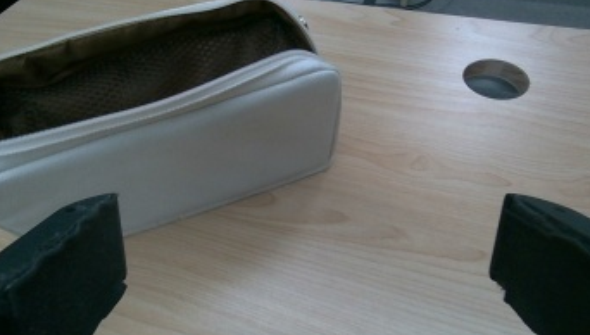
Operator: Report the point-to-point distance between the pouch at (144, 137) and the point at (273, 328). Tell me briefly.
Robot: Looks like 12.5 cm.
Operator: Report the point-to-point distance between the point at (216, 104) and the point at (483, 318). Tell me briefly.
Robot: Looks like 18.1 cm.
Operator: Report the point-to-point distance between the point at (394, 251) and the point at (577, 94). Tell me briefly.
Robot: Looks like 20.2 cm.
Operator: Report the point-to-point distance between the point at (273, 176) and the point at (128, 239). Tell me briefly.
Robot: Looks like 10.7 cm.
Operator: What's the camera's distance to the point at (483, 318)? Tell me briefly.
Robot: About 20.4 cm from the camera.
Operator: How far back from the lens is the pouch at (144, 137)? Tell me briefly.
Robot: Estimated at 17.7 cm.
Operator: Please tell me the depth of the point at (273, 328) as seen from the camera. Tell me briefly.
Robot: The camera is 20.7 cm from the point at (273, 328).
